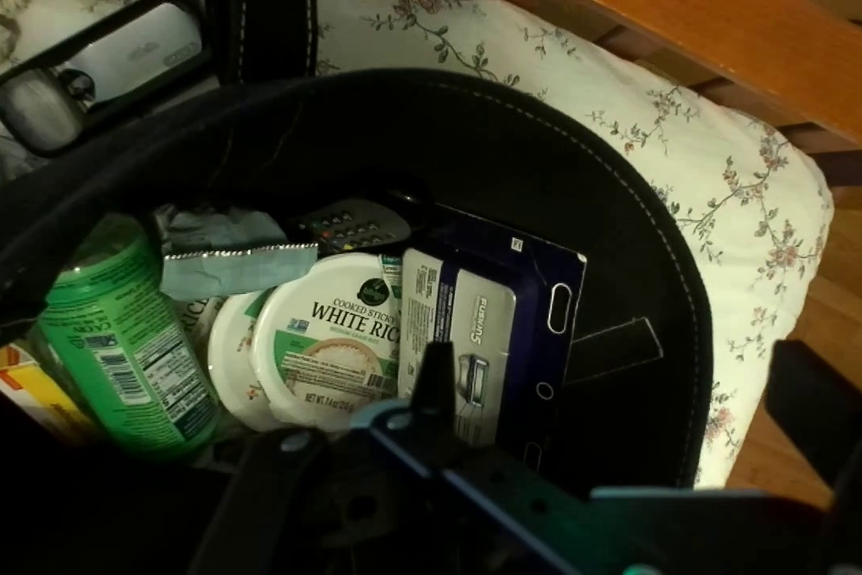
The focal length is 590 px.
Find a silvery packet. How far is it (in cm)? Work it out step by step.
Position in the image: (237, 263)
Endpoints: (237, 208), (239, 294)
Span in the image = sqrt((239 - 237)**2 + (294 - 208)**2) = 86 px
True span ~ 5.4 cm
Depth = focal length * true span / span in the image = 590 * 5.4 / 86 = 37.0 cm
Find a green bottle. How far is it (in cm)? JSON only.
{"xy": [126, 359], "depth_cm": 33.2}
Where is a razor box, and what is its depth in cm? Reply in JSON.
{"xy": [469, 352], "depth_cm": 36.0}
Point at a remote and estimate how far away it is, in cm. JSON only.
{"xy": [353, 224], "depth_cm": 36.5}
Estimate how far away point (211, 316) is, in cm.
41.1
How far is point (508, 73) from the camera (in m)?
0.46
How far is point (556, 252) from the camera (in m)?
0.33
